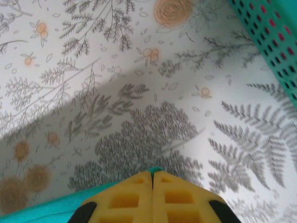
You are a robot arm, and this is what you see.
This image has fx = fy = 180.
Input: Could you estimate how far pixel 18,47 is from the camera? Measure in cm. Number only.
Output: 22.1
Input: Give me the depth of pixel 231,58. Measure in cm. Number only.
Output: 17.5
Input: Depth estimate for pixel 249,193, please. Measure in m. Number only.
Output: 0.166
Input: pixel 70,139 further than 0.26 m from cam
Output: nope
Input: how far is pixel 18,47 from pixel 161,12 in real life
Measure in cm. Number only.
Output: 17.9
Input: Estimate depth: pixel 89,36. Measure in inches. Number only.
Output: 8.0
